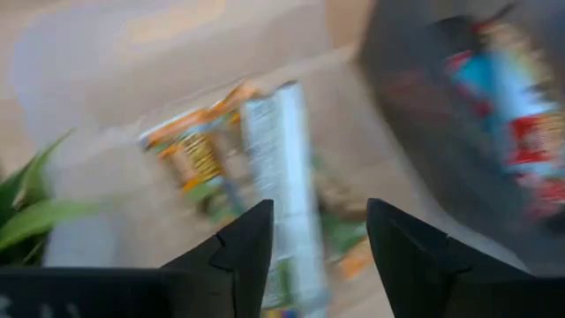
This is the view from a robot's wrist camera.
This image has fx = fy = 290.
Which of these is closer to the viewer: pixel (297,49) or pixel (157,196)? -> pixel (157,196)
What is the direct line distance between pixel (157,196) and pixel (189,83) (cm)? A rough figure will do. -> Just about 8 cm.
quick check: pixel (258,235) or pixel (273,151) closer to cam? -> Pixel (258,235), by the look of it.
Find the distance between pixel (279,234) and the camera. In cm, please. A rough figure will do. -> That's 14 cm.
Give me the depth of pixel (189,83). In cm, please. A rough figure will do. -> 20 cm.
Depth of pixel (470,34) from the viewer (cm)? A rough figure will do. -> It's 23 cm away.
